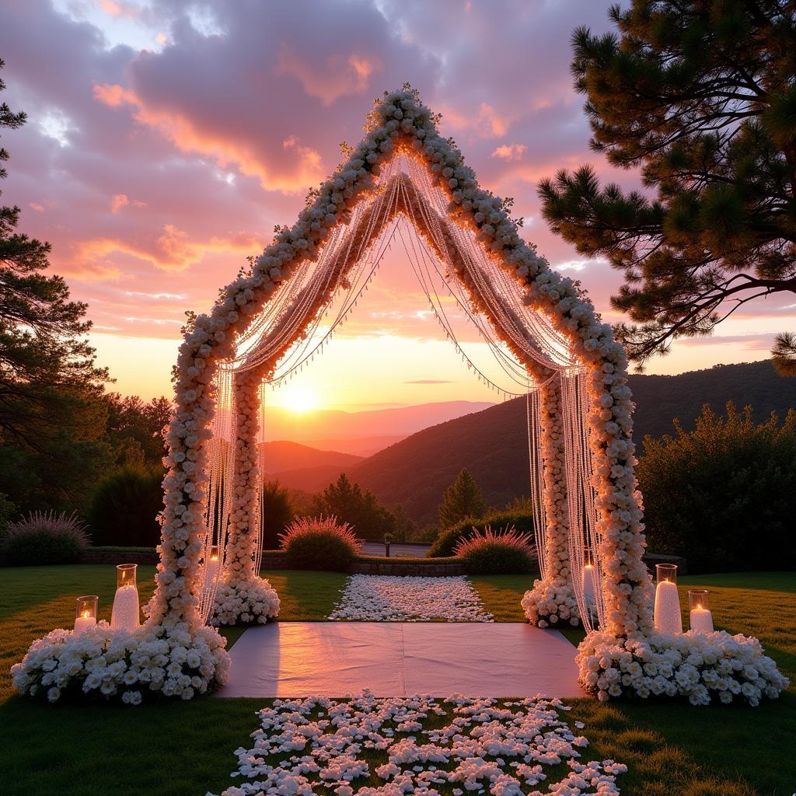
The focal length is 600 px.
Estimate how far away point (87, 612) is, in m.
5.19
